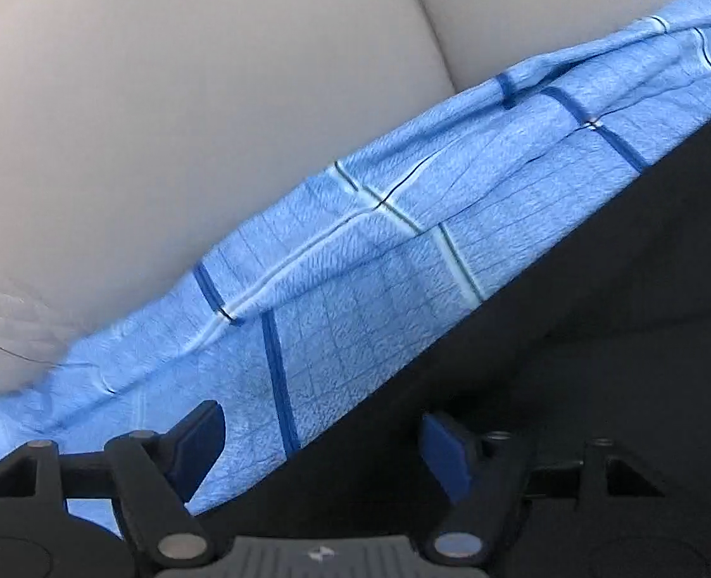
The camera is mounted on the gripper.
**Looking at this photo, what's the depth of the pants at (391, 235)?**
~24.8 centimetres.

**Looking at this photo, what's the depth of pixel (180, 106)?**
~18.9 centimetres.

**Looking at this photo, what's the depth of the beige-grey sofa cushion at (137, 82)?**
~17.8 centimetres.

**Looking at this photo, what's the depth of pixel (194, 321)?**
~26.3 centimetres.

